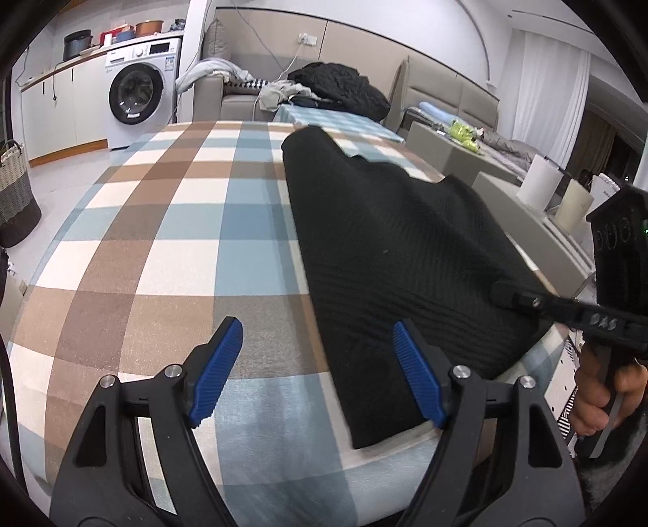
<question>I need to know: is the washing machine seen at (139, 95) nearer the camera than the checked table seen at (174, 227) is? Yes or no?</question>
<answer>No</answer>
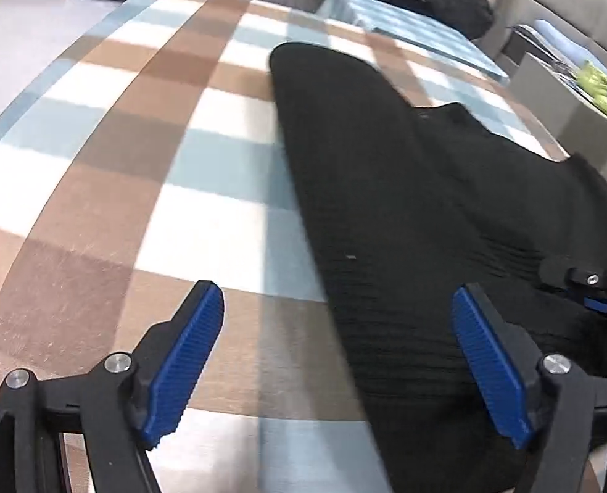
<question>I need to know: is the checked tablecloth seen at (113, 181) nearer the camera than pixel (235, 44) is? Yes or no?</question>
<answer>Yes</answer>
